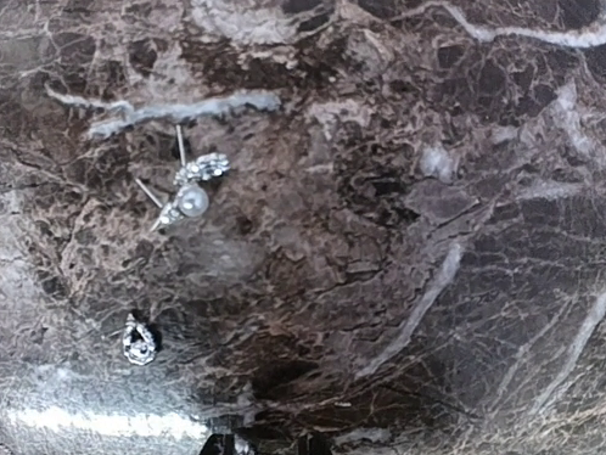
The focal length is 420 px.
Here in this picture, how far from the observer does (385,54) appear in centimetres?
9.1

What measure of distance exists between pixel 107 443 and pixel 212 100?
9.9cm

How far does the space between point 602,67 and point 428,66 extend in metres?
0.056

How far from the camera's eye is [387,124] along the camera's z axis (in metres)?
0.093

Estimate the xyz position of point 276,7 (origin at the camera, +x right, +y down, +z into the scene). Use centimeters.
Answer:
(-0.5, -5.2, 8.9)

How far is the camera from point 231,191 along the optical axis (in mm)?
94

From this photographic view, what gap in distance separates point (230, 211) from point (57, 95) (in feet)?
0.180

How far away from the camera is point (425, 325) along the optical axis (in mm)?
98

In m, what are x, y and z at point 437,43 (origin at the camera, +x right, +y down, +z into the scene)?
(0.033, -0.044, 0.091)

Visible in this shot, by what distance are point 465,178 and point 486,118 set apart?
0.052ft

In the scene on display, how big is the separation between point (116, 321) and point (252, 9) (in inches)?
3.31

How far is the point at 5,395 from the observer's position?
0.098m

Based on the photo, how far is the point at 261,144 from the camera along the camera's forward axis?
0.093 metres

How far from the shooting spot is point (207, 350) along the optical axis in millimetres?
97

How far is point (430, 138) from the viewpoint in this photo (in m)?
0.093

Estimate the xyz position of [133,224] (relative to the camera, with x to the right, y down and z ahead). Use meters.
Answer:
(-0.040, -0.001, 0.094)

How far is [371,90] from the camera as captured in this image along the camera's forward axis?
0.092 metres

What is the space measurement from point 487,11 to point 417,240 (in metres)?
0.062
